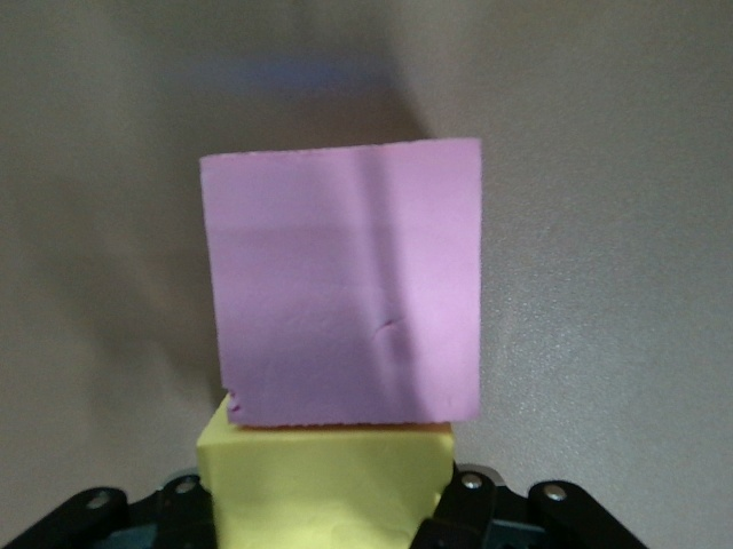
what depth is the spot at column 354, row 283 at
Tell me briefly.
Maybe 9.7 centimetres.
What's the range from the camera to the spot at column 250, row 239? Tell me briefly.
About 9.7 centimetres from the camera.
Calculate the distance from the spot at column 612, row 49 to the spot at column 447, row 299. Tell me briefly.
Approximately 10.7 centimetres.
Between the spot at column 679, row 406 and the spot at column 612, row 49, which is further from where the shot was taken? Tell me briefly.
Farther: the spot at column 679, row 406
